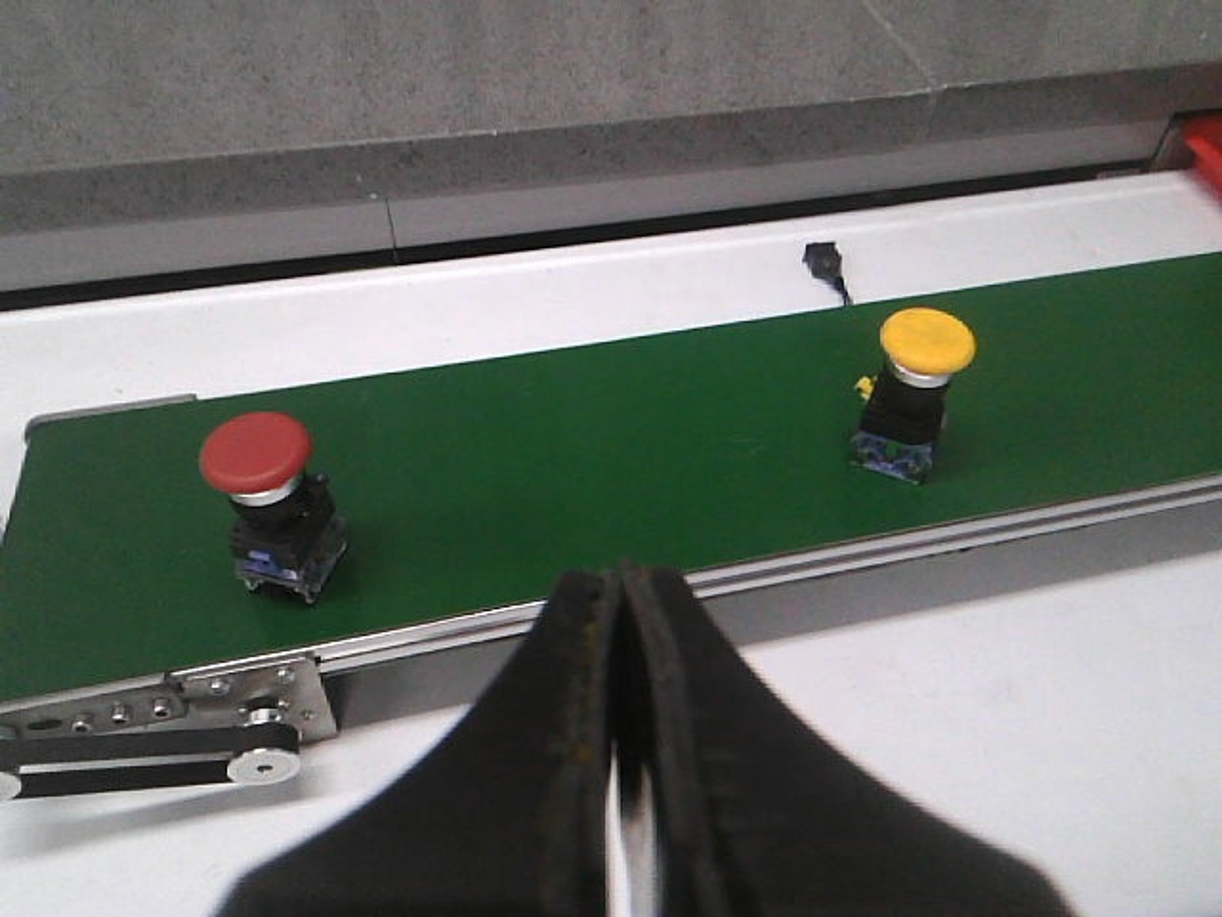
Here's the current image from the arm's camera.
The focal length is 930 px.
**Question:** If the red button near 252,453 and the yellow button near 927,342 are sorted by x with reverse=False, which ends up last, the red button near 252,453 or the yellow button near 927,342?
**Answer:** The yellow button

**Question:** Pushing the yellow button near 927,342 in a straight line until it touches the red button near 252,453: which way does the yellow button near 927,342 travel in the camera's view, right or left?
**Answer:** Left

